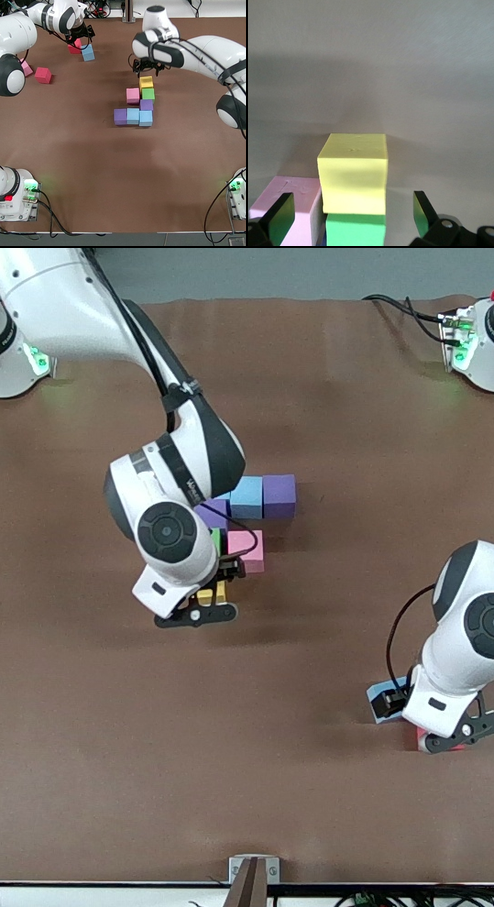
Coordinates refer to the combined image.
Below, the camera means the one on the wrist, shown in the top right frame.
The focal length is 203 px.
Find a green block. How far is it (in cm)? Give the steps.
Pixel: (355, 227)
Opposite edges: (325, 229), (385, 229)
Apparent size = 385 - 325 = 60 px
Actual size ≈ 5.7 cm
Depth = focal length * actual size / apparent size = 203 * 5.7 / 60 = 19.3 cm
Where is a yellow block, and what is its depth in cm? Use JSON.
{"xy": [353, 172], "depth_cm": 17.1}
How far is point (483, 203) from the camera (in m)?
0.254
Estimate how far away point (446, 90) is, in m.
0.212
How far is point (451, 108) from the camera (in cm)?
21.7
